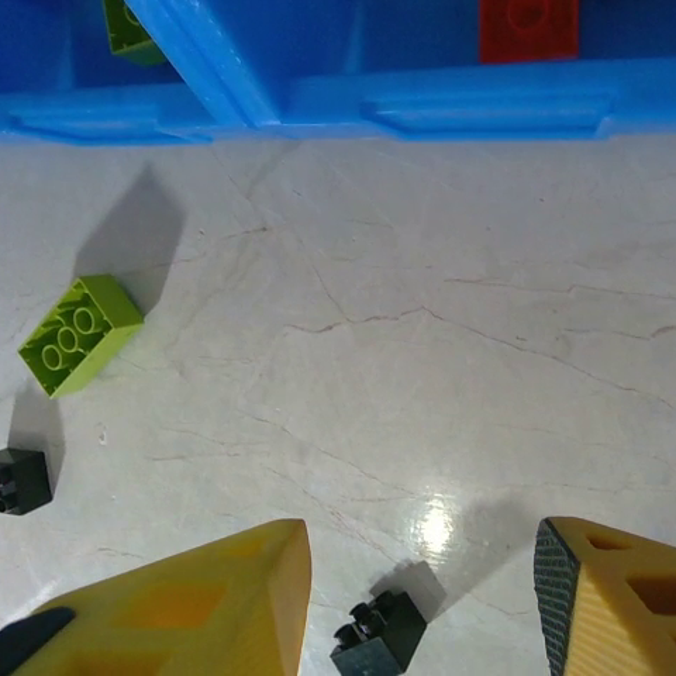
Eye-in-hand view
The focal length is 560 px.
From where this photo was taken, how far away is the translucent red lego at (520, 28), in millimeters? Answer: 178 millimeters
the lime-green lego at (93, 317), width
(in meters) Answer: 0.037 meters
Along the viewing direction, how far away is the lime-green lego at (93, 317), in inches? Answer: 10.5 inches
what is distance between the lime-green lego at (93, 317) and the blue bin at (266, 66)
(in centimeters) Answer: 16.6 centimeters
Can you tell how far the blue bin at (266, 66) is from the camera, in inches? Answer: 6.6 inches
